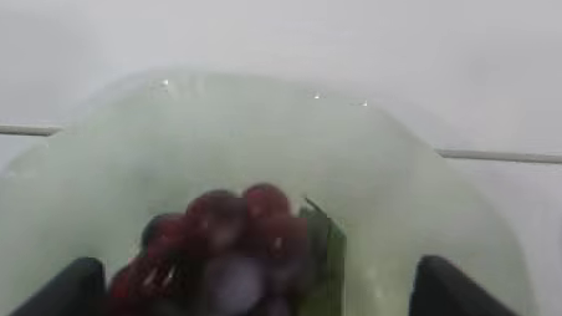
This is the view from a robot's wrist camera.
how much left or right till im lined up with the grapes at 223,281
I need it in cm. Answer: 1.0 centimeters to the left, approximately.
Along the approach direction, how far is the grapes at 223,281 past the fingertips? I need it in cm. Answer: That'd be 5.1 centimeters.
